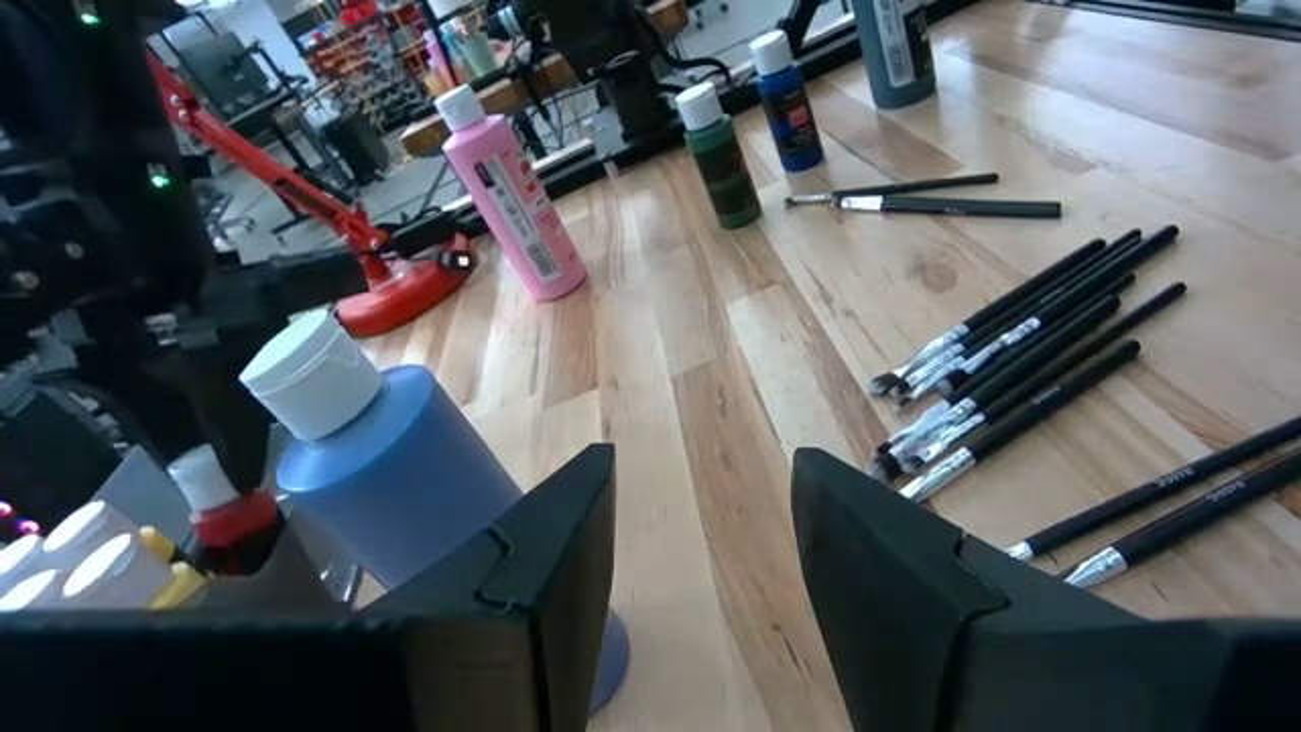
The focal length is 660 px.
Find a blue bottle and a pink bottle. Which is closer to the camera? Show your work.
Blue bottle: at (391, 470), depth ≈ 16.7 cm
Pink bottle: at (480, 149), depth ≈ 44.9 cm
Comparison: 16.7 < 44.9
Closer to the camera: blue bottle
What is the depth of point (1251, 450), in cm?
21.0
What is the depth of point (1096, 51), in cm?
47.3
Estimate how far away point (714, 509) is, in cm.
28.9
